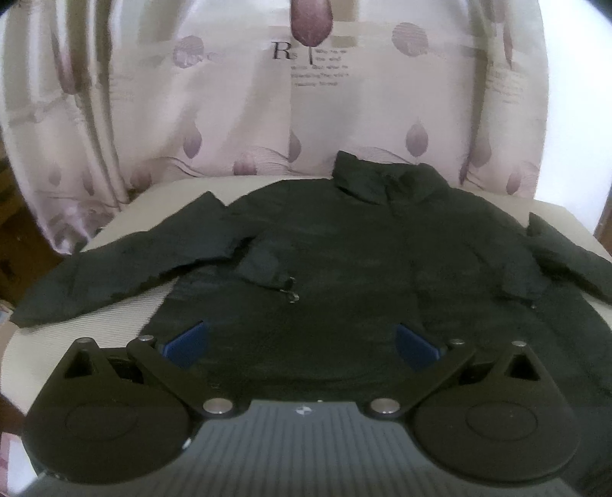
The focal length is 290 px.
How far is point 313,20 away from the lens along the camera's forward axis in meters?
0.382

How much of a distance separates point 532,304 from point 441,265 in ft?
0.479

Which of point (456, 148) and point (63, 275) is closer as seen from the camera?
point (63, 275)

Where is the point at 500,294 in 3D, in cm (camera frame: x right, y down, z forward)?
(25.5, 4.1, 29.2)

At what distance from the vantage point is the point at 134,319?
31.2 cm

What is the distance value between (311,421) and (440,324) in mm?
270

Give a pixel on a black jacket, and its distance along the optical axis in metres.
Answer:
(344, 267), 0.363 metres

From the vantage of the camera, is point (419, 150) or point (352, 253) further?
point (419, 150)

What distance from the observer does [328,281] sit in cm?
34.2

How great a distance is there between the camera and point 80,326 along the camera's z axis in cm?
29.8

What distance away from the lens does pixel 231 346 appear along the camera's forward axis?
0.820 feet

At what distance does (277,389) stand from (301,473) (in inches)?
7.52

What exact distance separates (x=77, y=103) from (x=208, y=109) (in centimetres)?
36.0

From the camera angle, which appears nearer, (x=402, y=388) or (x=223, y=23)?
(x=402, y=388)

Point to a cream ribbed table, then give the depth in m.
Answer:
(127, 319), 0.311 m

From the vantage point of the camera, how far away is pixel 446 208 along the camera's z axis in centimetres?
47.6

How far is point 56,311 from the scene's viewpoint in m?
0.303

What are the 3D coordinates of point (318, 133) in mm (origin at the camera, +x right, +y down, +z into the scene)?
(44, -282, 582)

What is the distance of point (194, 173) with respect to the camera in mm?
691
